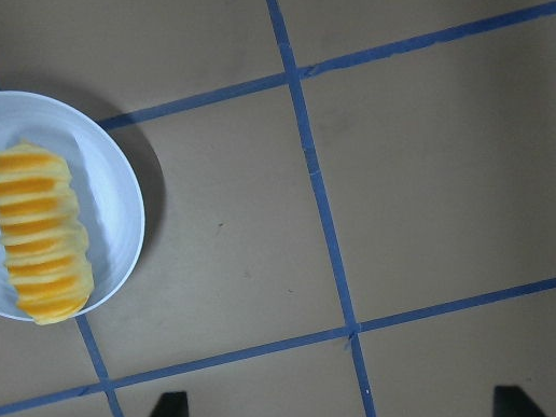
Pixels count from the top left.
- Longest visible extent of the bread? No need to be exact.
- I'd guess 6 in.
